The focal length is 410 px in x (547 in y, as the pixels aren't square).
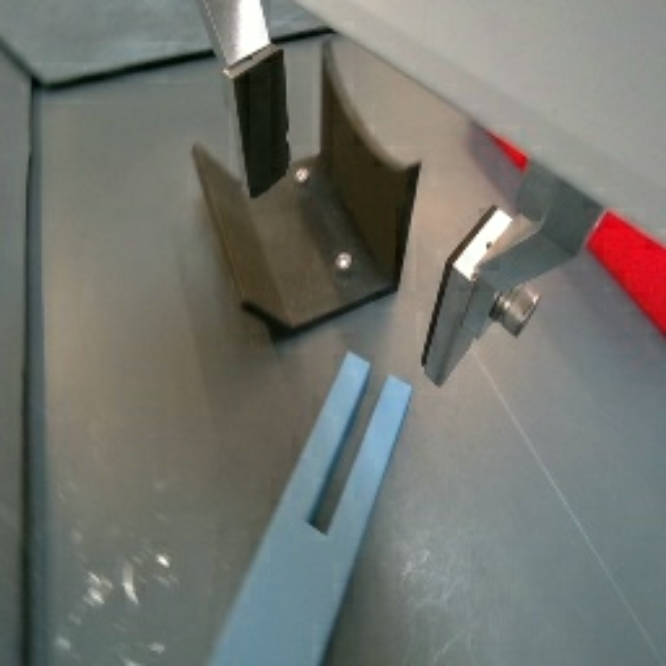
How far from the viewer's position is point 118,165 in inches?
13.06

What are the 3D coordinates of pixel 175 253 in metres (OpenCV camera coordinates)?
(-0.106, -0.042, 0.286)

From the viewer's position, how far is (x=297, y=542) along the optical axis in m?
0.181

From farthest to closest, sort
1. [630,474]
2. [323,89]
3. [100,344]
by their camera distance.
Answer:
[323,89]
[100,344]
[630,474]

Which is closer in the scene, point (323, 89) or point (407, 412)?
point (407, 412)

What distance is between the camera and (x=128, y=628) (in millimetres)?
177

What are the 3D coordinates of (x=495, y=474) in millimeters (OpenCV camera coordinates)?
(90, 57, 215)

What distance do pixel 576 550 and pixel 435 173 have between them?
0.755ft

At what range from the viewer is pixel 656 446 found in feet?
0.736

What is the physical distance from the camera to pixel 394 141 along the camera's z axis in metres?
0.357

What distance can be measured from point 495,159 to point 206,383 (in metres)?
0.277

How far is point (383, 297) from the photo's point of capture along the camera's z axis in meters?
0.271

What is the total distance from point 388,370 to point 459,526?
7.6 cm

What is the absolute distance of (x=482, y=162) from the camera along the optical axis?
0.346 metres

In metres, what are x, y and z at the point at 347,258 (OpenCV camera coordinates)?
(0.014, -0.037, 0.269)

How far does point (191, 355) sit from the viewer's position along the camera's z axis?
246mm

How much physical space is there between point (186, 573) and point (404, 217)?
0.181 metres

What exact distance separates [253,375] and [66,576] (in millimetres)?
115

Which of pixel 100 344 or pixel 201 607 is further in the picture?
pixel 100 344

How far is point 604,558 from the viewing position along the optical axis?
0.196 metres

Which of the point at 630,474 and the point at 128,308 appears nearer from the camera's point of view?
the point at 630,474

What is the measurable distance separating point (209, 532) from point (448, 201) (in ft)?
0.813

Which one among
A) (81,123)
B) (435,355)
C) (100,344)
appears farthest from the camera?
(81,123)
